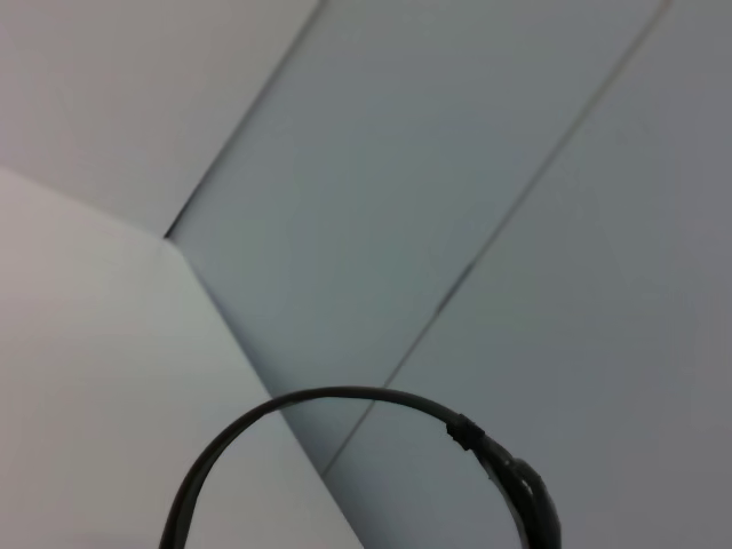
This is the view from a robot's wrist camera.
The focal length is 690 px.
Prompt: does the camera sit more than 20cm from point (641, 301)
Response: Yes

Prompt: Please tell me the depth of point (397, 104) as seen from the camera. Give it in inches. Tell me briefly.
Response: The distance from the camera to point (397, 104) is 24.8in.

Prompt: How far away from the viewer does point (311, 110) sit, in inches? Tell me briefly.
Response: The range from the camera to point (311, 110) is 28.1in.

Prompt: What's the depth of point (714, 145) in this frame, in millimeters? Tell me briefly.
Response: The z-distance from the camera to point (714, 145) is 415mm.

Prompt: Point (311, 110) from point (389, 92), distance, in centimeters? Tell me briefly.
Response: Taking depth into account, point (311, 110) and point (389, 92) are 10.5cm apart.

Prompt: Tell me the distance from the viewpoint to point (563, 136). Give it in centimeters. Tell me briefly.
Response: Looking through the camera, point (563, 136) is about 49.8cm away.

